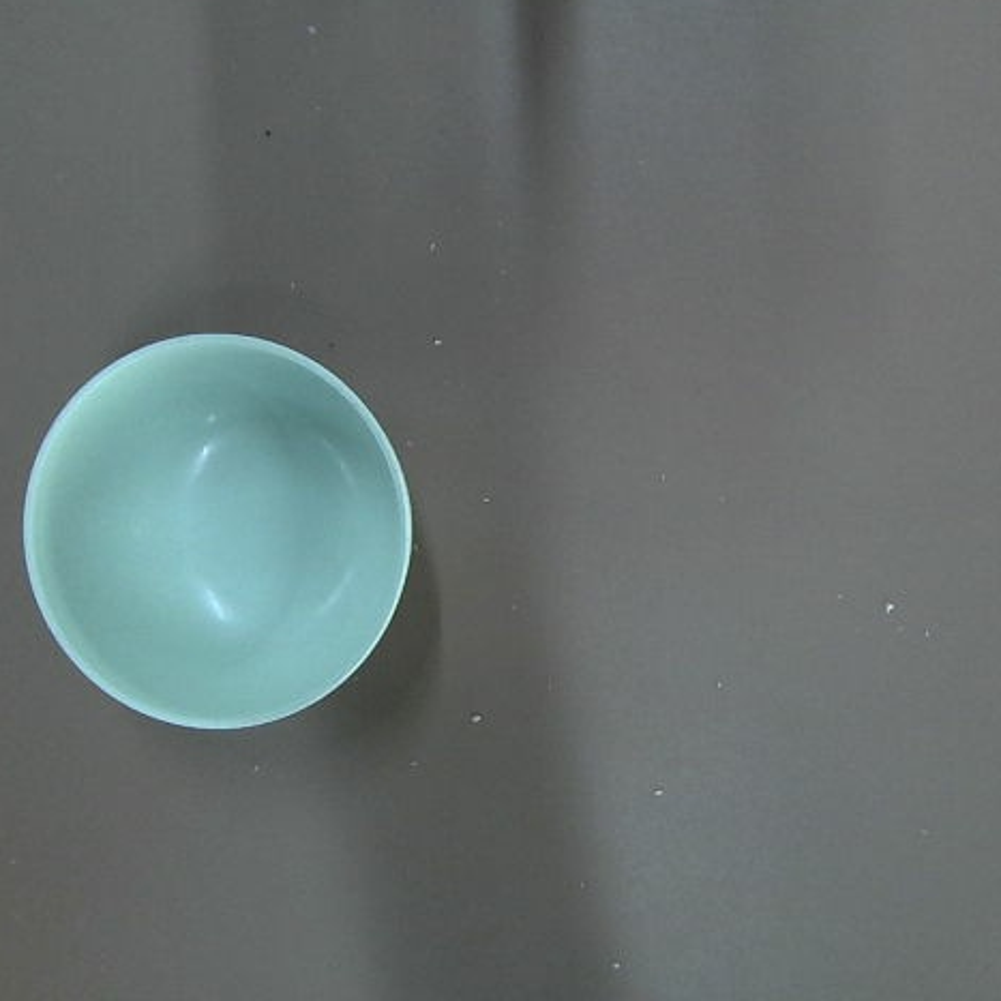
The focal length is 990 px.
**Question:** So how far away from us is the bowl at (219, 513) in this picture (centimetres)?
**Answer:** about 38.7 cm

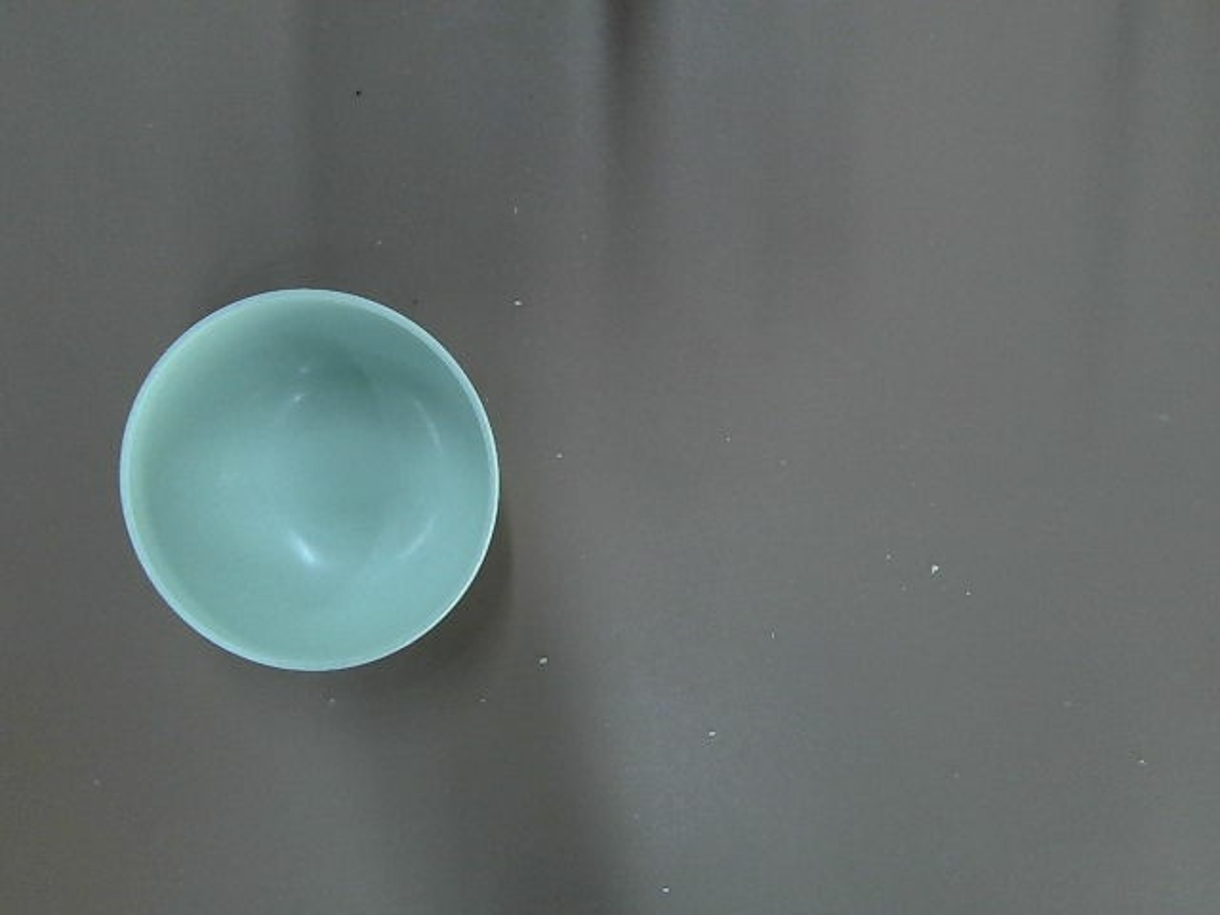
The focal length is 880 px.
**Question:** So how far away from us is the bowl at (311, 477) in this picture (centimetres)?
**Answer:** about 36.1 cm

